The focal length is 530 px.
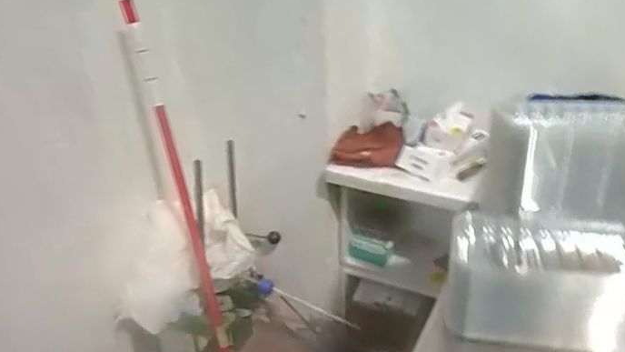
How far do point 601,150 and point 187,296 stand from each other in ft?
3.479

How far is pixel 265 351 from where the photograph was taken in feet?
5.543

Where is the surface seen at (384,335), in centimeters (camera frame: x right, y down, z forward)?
(21.0, 45.6, 149.0)

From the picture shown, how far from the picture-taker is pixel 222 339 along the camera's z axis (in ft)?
4.513

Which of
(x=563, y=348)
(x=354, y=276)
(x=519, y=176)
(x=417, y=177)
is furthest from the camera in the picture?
(x=354, y=276)

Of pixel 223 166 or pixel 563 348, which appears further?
pixel 223 166

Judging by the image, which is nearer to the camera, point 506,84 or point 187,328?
point 187,328

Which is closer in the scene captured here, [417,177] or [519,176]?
[519,176]

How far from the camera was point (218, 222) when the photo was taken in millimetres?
1350

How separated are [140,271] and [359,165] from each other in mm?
594

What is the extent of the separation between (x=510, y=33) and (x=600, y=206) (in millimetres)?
1089

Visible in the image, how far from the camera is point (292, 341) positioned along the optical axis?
1687 mm

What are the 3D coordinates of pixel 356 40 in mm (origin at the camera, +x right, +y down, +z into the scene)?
(130, -379, 1511)

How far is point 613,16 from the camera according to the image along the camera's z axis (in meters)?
1.521

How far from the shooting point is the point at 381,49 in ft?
5.121

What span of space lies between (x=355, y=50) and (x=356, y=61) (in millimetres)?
43

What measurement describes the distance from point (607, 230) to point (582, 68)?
122.1 cm

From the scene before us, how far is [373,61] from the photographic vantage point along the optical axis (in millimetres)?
1597

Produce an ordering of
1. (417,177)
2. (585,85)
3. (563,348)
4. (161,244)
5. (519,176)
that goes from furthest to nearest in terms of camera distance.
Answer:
(585,85) > (161,244) > (417,177) > (519,176) > (563,348)

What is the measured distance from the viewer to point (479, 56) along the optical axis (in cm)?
165.6

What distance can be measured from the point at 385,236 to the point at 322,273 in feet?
0.714

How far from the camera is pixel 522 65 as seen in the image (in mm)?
1683

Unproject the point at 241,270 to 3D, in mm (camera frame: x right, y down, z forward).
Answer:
(-177, 246, 1400)
